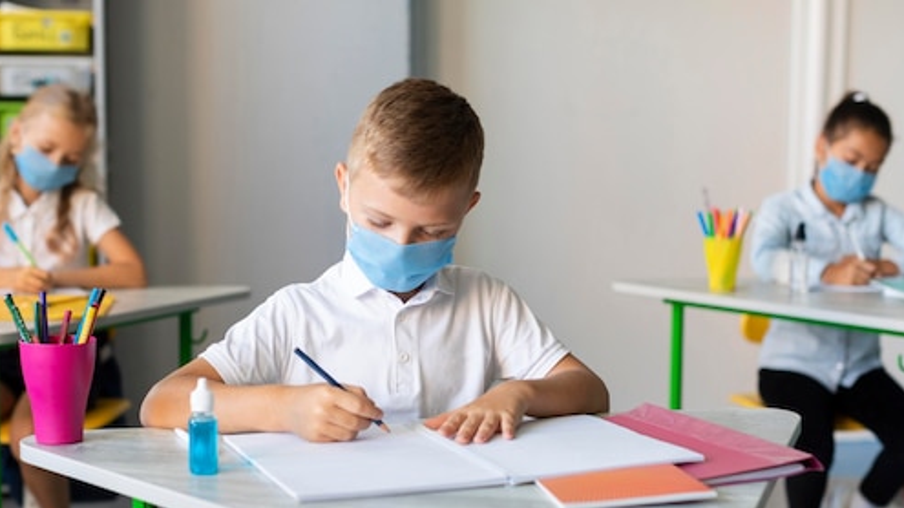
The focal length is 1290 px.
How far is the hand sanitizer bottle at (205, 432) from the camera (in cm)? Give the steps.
Edges: (201, 377), (203, 475)
True size across the line of sight ≈ 9.6 cm
Size in pixels = √((203 - 201)² + (475 - 377)²) = 98 px
Distance = focal length · true size / size in pixels = 1290 · 9.6 / 98 = 126.4 cm
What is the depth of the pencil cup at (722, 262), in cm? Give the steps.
Edges: (722, 237), (722, 293)
True size across the line of sight ≈ 12.6 cm
Size in pixels = 293 - 237 = 56 px
Distance = focal length · true size / size in pixels = 1290 · 12.6 / 56 = 290.2 cm
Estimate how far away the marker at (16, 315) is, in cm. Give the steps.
Edges: (4, 294), (29, 343)
True size across the line of sight ≈ 6.0 cm
Size in pixels = √((29 - 4)² + (343 - 294)²) = 55 px
Distance = focal length · true size / size in pixels = 1290 · 6.0 / 55 = 140.7 cm
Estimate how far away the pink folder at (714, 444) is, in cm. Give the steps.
Edges: (606, 416), (792, 475)
True size across the line of sight ≈ 20.9 cm
Size in pixels = √((792 - 606)² + (475 - 416)²) = 195 px
Distance = focal length · true size / size in pixels = 1290 · 20.9 / 195 = 138.3 cm
